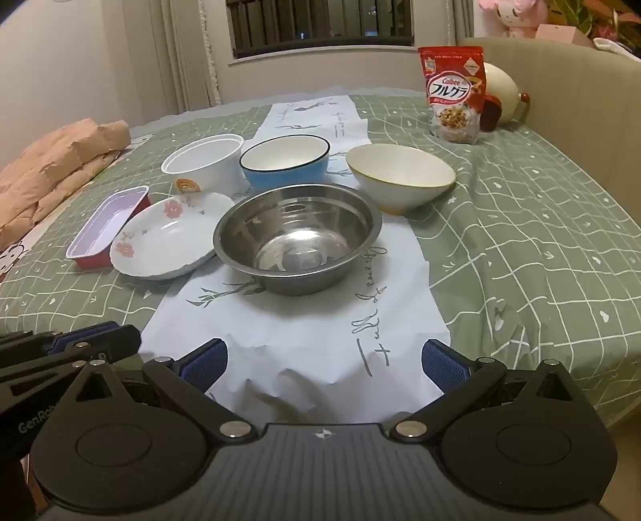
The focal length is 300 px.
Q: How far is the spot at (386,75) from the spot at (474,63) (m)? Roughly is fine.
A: 1.72
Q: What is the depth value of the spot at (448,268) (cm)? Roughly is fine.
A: 28
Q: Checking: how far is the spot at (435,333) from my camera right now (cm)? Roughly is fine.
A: 24
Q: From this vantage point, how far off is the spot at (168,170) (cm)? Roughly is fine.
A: 43
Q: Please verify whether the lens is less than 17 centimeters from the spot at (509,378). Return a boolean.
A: True
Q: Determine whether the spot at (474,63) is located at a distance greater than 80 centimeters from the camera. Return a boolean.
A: False
